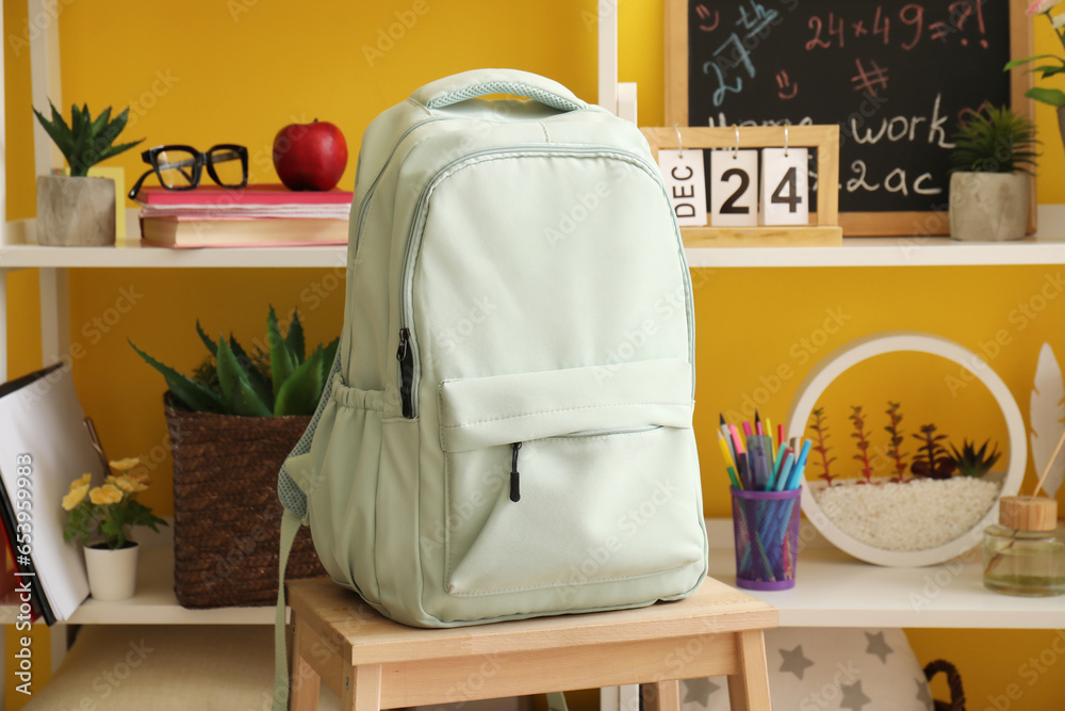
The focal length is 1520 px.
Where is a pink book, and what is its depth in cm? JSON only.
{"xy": [238, 196], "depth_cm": 147.6}
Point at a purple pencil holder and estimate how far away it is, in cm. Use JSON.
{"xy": [766, 538], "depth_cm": 152.8}
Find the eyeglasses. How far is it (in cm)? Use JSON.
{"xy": [193, 164], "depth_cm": 152.7}
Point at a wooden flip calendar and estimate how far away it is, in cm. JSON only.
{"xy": [751, 183], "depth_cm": 155.5}
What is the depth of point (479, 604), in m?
1.203
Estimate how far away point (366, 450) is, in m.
1.217
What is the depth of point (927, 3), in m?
1.720
